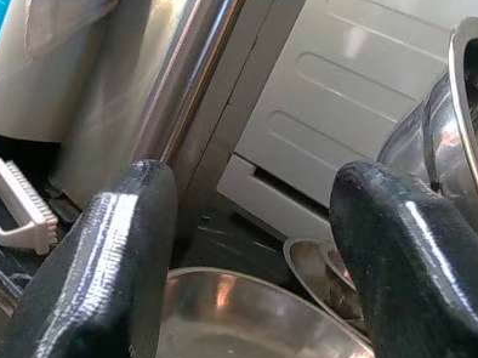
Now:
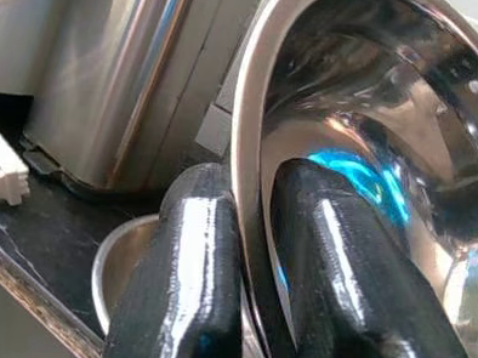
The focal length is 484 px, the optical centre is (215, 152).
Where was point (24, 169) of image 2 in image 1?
[54, 219]
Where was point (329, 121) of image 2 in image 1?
hidden
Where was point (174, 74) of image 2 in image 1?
[199, 128]
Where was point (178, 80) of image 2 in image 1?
[203, 134]
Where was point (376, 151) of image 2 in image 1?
hidden
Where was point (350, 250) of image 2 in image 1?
moved
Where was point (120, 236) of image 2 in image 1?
hidden
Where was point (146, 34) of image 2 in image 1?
[174, 90]
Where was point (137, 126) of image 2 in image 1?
hidden
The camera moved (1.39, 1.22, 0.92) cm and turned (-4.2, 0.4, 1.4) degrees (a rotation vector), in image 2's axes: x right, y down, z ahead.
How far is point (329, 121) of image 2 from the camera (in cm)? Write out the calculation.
In image 1: hidden, so can't triangulate
Depth by eye ≈ 16.6 cm
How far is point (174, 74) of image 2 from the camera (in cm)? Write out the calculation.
In image 1: (199, 128)
Lens distortion: small
With the camera's turn undone = (199, 128) rotated by (4.2, -0.4, -1.4) degrees = (194, 93)
Shift in x = 194 - 174 = 20 px
Pixels from centre = 194 - 215 = -21 px
Depth = (focal length × move right - pixels from centre × move ahead) / shift = (484 × 1.39 - (-21) × 0.92) / 20 = (672.76 - (-19.32)) / 20 = 692.08 / 20 = 34.6 cm
